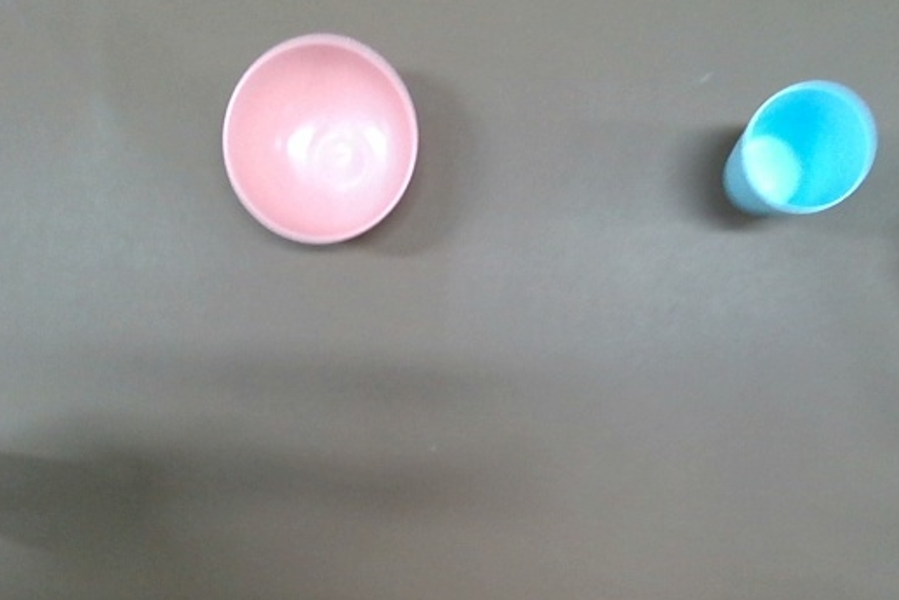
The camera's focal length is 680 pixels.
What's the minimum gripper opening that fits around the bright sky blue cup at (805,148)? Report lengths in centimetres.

Looks like 8cm.

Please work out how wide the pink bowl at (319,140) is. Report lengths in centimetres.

roughly 14cm

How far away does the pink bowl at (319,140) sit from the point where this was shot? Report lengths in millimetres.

Somewhere near 499mm.

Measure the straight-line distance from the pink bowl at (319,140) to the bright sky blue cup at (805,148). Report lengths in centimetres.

Straight line: 35cm.

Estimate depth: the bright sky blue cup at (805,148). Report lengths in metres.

0.47m from the camera.

